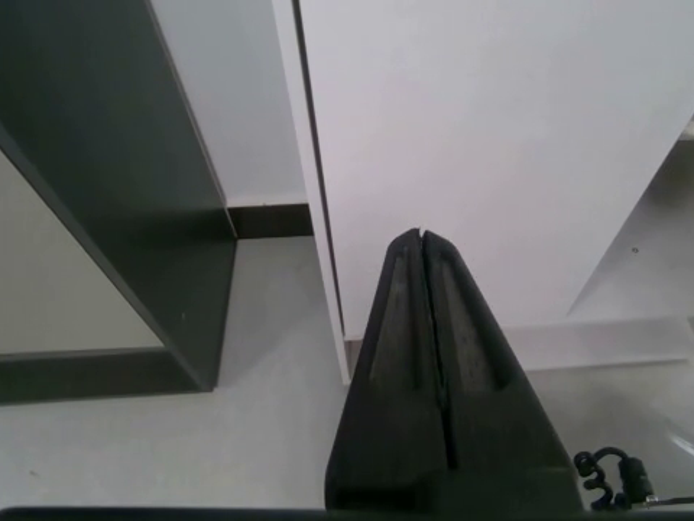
Is it the point at (525, 47) or the point at (213, 200) that's farther from the camera?
=> point at (213, 200)
How far back from the lens is the point at (464, 200)? Answer in centimetres. Digits only.
=> 27.1
Say which is more distant from the camera: the point at (90, 262) or the point at (272, 411).
=> point at (272, 411)
